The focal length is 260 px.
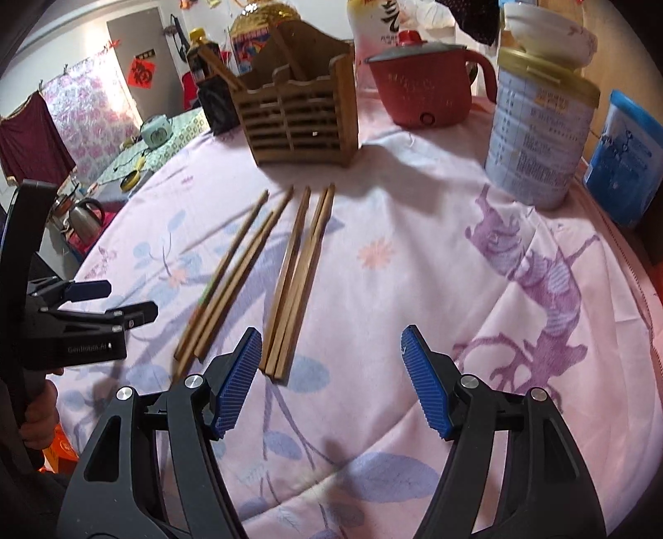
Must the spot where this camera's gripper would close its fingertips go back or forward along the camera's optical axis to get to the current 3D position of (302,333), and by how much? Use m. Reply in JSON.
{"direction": "forward", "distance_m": 0.054}

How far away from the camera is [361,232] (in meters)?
0.23

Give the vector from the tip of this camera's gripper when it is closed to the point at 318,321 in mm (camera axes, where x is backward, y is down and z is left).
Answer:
(-58, 5, 12)

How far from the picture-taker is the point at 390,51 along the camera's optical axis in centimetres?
28.8

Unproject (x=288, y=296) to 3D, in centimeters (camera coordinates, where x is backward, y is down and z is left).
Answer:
(-20.3, 2.5, 3.6)

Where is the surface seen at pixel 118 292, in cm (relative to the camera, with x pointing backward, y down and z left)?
(-23.3, 3.5, 26.6)

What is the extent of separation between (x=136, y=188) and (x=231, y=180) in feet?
4.40

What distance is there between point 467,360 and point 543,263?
13.0 cm

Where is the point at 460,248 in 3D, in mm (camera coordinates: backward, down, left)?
(-209, -15, -115)

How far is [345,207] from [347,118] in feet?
0.37

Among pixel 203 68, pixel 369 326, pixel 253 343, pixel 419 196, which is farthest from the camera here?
pixel 203 68

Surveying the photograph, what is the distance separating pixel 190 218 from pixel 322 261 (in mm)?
201

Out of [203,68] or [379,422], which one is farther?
[203,68]

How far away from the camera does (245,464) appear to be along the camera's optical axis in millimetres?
124

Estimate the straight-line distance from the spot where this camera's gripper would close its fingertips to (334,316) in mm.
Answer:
59

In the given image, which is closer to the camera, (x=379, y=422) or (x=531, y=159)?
(x=379, y=422)

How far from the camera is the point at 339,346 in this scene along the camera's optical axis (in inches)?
6.81

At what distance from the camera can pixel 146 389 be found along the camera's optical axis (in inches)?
6.29

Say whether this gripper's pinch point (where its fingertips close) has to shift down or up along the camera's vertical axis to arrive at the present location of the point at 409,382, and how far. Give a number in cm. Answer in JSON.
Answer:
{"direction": "down", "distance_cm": 4.1}

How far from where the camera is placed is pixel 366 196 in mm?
266

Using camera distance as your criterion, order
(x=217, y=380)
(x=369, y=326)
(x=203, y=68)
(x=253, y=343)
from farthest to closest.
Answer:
(x=203, y=68)
(x=369, y=326)
(x=253, y=343)
(x=217, y=380)

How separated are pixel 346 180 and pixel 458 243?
0.488 ft

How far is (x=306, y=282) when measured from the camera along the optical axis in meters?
0.21

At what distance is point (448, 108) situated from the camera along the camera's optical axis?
0.982ft

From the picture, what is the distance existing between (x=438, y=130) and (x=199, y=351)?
0.42 meters

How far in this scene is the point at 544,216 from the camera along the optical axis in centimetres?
21.5

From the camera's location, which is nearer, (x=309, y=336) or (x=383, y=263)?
(x=309, y=336)
